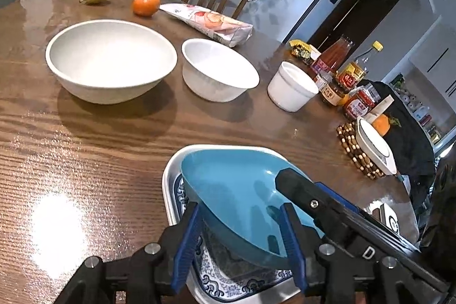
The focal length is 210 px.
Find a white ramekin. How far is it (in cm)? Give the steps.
Position in the image: (292, 85)
Endpoints: (274, 74), (306, 103)
Span in pixels = √((306 − 274)² + (103 − 74)²) = 43 px
Real span ≈ 7.4 cm
Depth = focal length × real span ÷ span in pixels = 210 × 7.4 ÷ 43 = 36.1 cm
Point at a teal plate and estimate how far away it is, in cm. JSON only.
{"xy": [240, 202], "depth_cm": 16.4}
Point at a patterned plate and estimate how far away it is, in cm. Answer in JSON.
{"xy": [229, 282], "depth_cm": 14.1}
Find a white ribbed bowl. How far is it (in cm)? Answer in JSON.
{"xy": [219, 69], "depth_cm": 31.4}
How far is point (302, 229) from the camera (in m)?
0.094
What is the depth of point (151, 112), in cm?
21.4
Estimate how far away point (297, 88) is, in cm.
33.3
